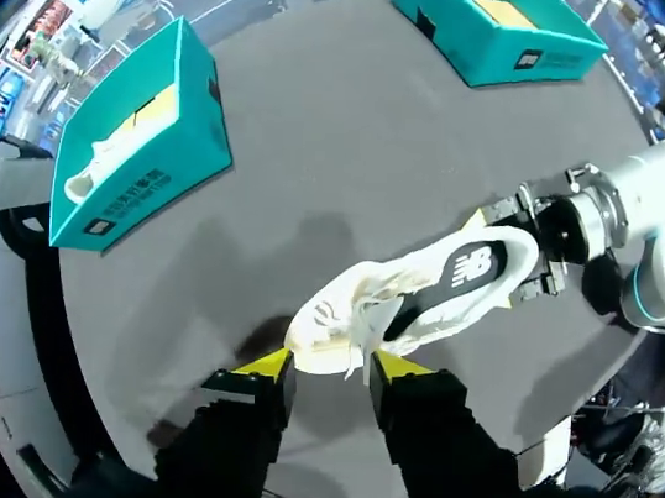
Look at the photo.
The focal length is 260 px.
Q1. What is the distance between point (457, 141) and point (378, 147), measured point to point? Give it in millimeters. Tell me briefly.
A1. It comes to 118 mm.

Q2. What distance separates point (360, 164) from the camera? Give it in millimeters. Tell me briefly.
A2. Maybe 338 mm.

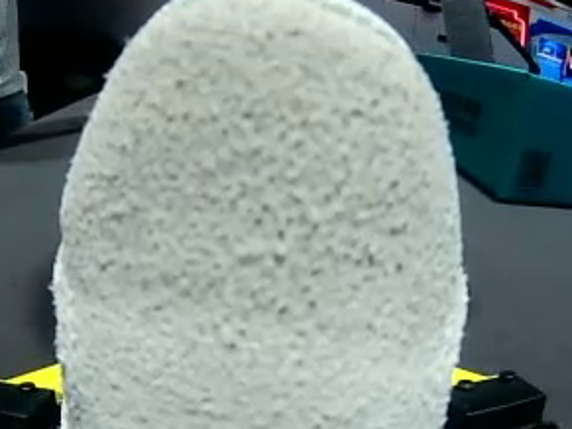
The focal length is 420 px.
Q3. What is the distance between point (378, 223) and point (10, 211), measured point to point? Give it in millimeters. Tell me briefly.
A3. It comes to 322 mm.

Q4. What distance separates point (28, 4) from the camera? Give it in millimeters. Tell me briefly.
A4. Maybe 2079 mm.

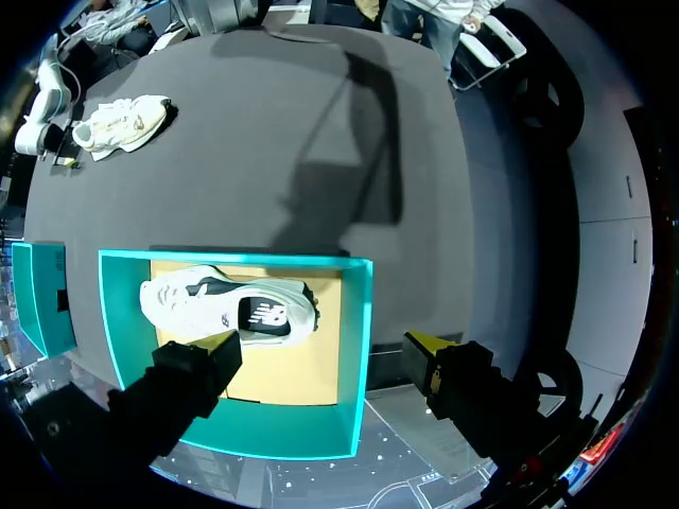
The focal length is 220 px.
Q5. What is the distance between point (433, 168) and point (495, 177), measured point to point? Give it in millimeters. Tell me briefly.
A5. It comes to 1389 mm.

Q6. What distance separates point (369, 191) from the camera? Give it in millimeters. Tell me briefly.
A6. Maybe 377 mm.

